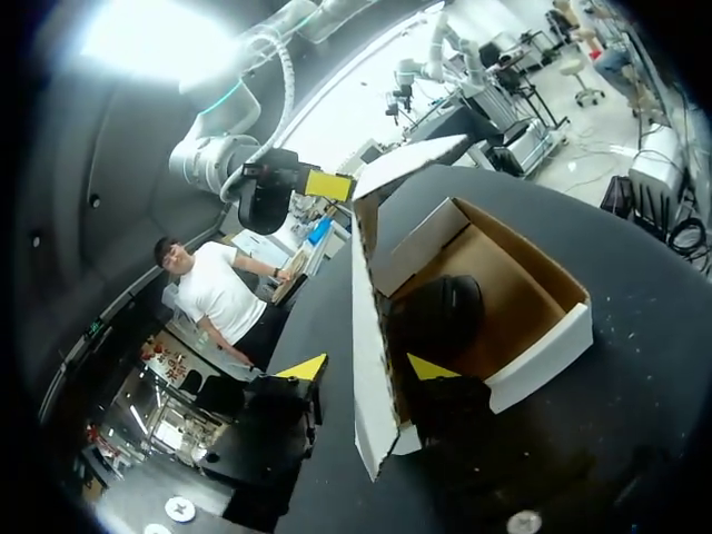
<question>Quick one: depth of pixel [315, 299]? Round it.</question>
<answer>About 26 inches.</answer>
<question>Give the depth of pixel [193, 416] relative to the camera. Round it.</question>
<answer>Approximately 88 inches.</answer>
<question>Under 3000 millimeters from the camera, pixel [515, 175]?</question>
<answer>Yep</answer>
